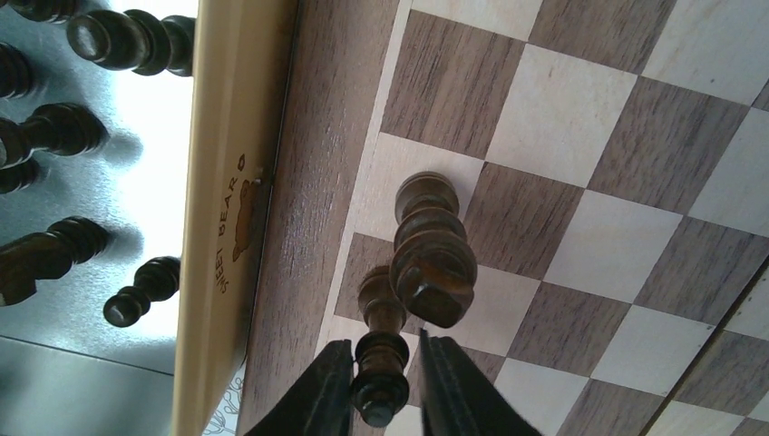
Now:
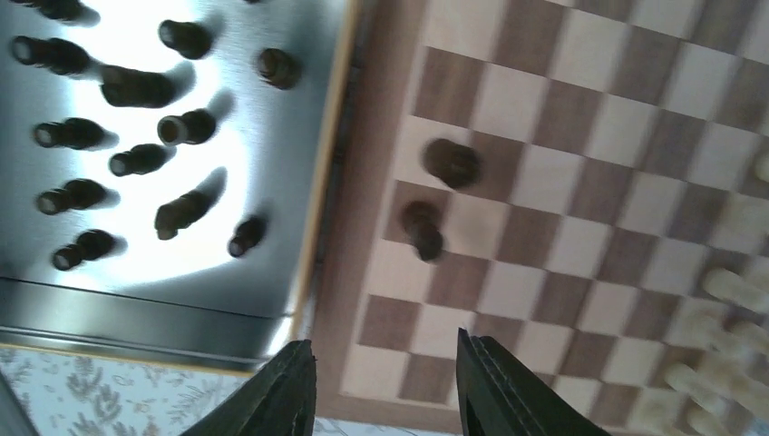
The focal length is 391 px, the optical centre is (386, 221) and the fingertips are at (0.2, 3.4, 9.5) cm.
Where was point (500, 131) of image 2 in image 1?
[534, 165]
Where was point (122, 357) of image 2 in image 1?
out of view
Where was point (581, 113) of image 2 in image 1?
[688, 141]
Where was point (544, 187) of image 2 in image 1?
[606, 262]
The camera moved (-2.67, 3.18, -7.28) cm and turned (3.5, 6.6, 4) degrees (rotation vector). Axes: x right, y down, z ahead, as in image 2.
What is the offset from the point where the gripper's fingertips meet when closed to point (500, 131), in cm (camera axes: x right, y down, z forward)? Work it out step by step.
Same point in image 1: (534, 165)
Lens distortion: small
Corrected for the turn = (534, 165) rotated by (-3.5, -6.6, -4) degrees = (480, 183)
Parallax in y = 183 − 131 = 52 px
Pixels from centre = 183 − 221 = -38 px
Depth = (focal length × move down − pixels from centre × move ahead) ÷ parallax = (391 × 3.18 − (-38) × (-7.28)) ÷ 52 = (1243.38 − 276.64) ÷ 52 = 966.74 ÷ 52 = 18.6 cm
Right of the camera = (x − centre x) × depth ÷ focal length = (500 − 386) × 18.6 ÷ 391 = 5.4 cm
Down from the camera = (y − centre y) × depth ÷ focal length = (131 − 221) × 18.6 ÷ 391 = -4.3 cm
From the fingertips = (right, down, depth) − fingertips = (5.4, -4.3, 18.6) − (0.2, 3.4, 9.5) = (5.2, -7.7, 9.1) cm
Is that point where the fingertips would close? no
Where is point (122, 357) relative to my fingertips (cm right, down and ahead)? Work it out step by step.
Same point in image 1: out of view, so can't triangulate
Depth by eye ≈ 17.1 cm
Right of the camera ≈ -11.7 cm
Down from the camera ≈ 6.0 cm
From the fingertips = (right, down, depth) − fingertips = (-11.7, 6.0, 17.1) − (0.2, 3.4, 9.5) = (-11.9, 2.6, 7.6) cm
Is that point where the fingertips would close? no
